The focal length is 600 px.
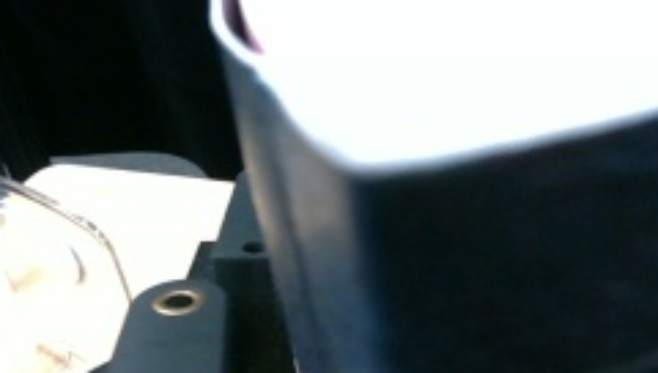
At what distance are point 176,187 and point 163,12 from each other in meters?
0.777

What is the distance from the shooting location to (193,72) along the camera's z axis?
1.306m

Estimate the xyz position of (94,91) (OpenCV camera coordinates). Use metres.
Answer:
(-0.569, -0.228, 1.455)

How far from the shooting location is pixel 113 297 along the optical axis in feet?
0.998

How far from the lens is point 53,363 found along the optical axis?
1.294 ft

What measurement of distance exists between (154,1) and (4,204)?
39.84 inches

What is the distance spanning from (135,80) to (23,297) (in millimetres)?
1089

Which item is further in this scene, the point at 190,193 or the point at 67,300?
the point at 190,193

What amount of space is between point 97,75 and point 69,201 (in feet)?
3.066

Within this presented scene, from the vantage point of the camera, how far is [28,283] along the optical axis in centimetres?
36.8

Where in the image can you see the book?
[568,237]

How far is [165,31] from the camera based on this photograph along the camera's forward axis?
1271 mm

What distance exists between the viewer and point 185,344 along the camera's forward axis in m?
0.071

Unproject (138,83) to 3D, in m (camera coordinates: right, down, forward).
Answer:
(-0.443, -0.237, 1.398)

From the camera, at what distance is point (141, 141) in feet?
4.975

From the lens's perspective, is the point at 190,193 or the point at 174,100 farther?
the point at 174,100

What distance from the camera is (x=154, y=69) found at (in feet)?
4.441

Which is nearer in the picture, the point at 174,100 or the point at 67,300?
the point at 67,300
